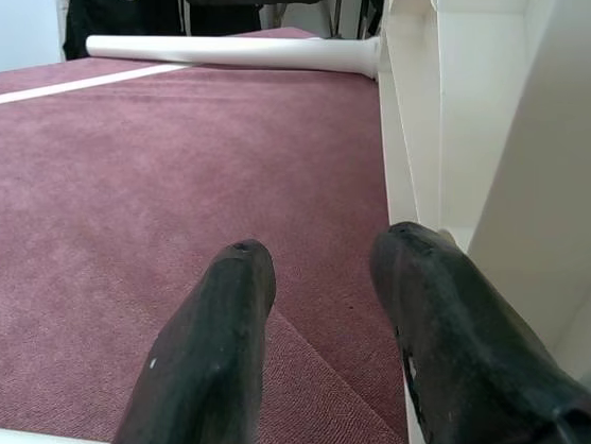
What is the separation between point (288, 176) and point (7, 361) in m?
0.226

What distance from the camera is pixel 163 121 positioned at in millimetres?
440

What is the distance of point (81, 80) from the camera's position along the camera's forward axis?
53.7 centimetres

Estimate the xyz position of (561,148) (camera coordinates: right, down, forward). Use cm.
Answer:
(4.8, -1.3, 7.8)

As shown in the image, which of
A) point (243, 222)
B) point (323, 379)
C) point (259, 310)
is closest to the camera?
point (259, 310)

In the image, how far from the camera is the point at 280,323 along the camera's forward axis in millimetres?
227

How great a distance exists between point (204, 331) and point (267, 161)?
31.9 cm

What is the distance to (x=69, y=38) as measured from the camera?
852mm

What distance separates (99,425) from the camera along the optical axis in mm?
184

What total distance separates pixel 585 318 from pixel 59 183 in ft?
1.172

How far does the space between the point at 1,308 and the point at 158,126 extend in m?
0.243

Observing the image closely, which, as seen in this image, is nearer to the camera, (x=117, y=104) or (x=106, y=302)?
(x=106, y=302)

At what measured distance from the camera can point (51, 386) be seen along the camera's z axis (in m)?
0.199

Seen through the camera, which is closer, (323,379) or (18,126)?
(323,379)

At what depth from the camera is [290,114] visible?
0.459 metres

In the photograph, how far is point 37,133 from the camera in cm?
41.1

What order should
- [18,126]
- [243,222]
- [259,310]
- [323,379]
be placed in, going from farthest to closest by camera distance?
[18,126]
[243,222]
[323,379]
[259,310]

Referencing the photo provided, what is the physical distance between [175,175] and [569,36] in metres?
0.319

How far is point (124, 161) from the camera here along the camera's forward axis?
370mm

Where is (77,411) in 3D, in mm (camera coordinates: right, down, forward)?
(-97, 84, 189)

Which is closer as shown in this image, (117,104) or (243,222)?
(243,222)

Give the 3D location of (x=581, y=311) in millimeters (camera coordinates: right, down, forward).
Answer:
(60, 19, 92)

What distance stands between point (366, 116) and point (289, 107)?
86 millimetres
